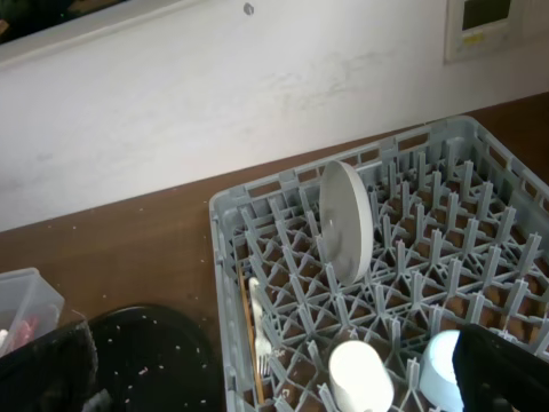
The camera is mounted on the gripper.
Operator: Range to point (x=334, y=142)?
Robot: Somewhere near 33.5in.
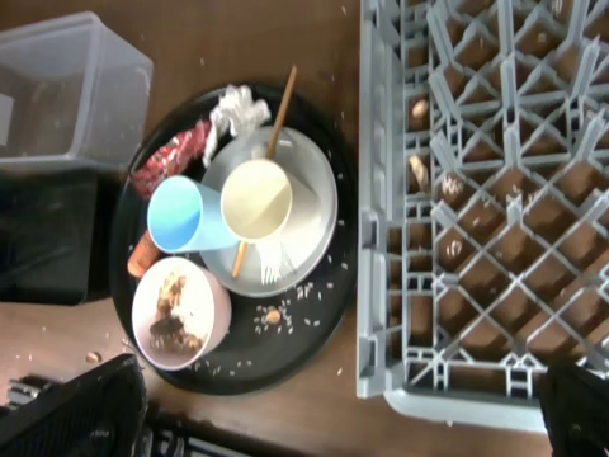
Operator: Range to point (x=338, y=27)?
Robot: Somewhere near 18.5in.
